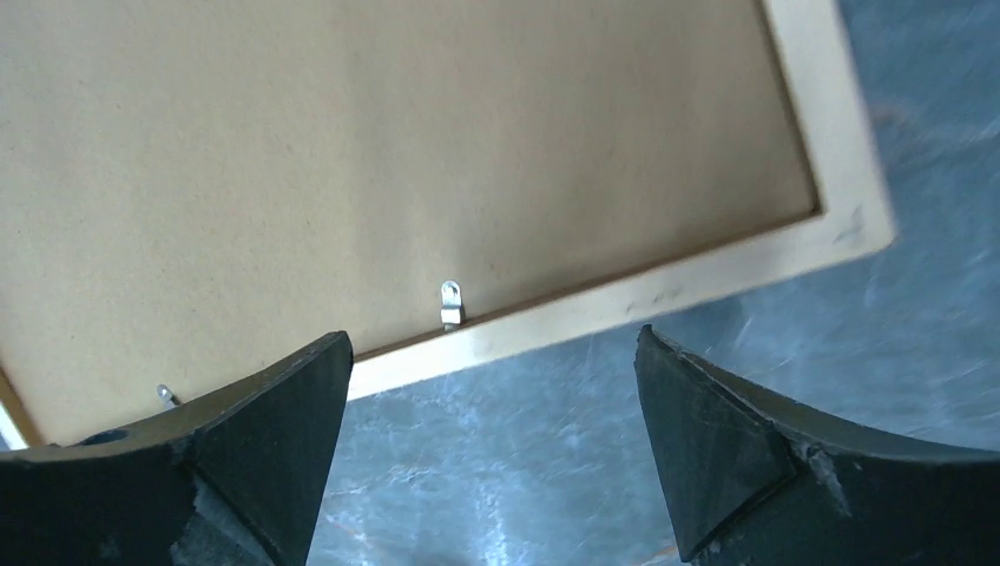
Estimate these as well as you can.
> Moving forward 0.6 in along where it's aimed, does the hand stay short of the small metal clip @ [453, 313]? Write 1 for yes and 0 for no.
1
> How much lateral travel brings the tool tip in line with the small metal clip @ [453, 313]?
0.015 m left
